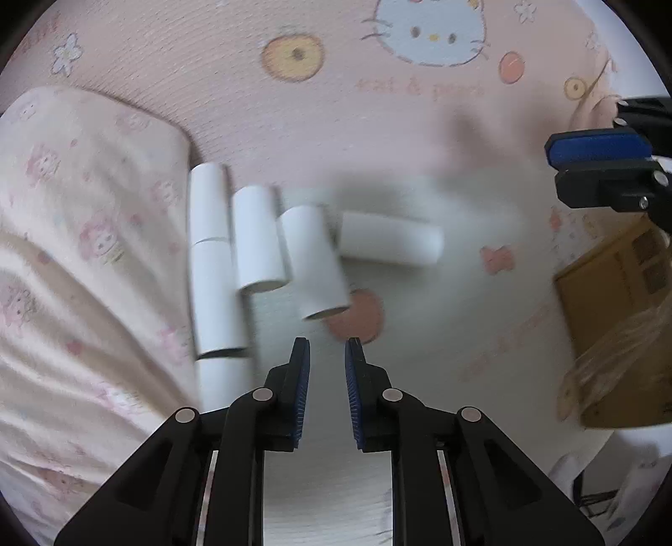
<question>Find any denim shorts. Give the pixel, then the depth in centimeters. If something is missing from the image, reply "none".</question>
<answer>none</answer>
